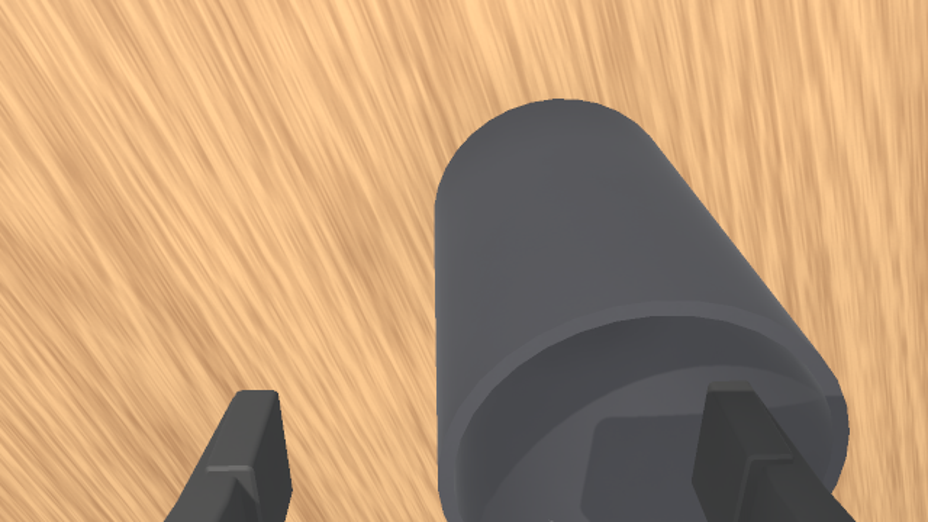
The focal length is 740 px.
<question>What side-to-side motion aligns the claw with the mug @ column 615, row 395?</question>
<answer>4.0 centimetres to the right</answer>
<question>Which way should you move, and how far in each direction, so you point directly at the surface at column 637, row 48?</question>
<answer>4.8 centimetres to the right, 4.3 centimetres up</answer>
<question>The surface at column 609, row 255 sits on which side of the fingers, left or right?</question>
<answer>right</answer>
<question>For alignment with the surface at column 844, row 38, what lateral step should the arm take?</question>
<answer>10.9 centimetres to the right</answer>
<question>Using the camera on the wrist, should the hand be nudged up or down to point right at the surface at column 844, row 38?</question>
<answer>up</answer>
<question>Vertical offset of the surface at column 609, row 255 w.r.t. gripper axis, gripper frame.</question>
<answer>2.5 centimetres up</answer>
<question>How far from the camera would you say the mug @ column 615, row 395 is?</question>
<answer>approx. 21.4 centimetres</answer>
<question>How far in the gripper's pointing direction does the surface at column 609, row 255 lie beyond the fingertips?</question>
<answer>approx. 2.1 centimetres</answer>
